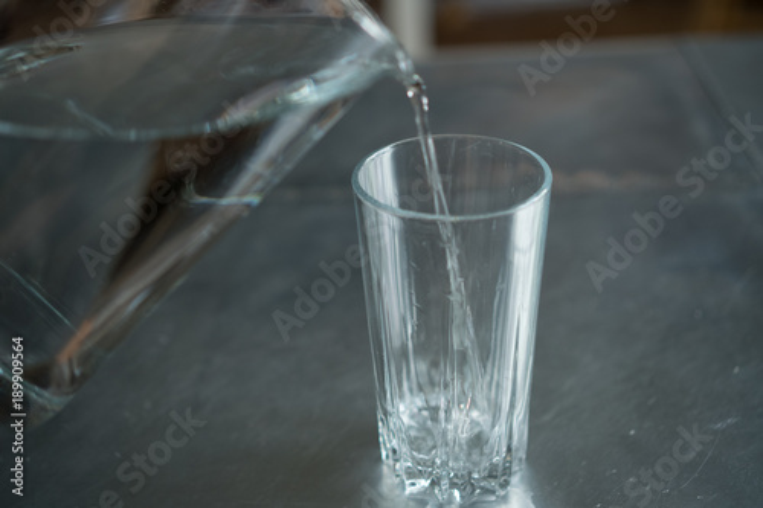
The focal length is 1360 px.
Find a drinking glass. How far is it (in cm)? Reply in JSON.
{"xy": [453, 310], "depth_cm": 51.8}
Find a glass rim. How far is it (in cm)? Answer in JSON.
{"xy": [452, 218], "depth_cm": 48.3}
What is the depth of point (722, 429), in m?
0.57
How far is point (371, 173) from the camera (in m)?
0.53
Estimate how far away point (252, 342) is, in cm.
63.3
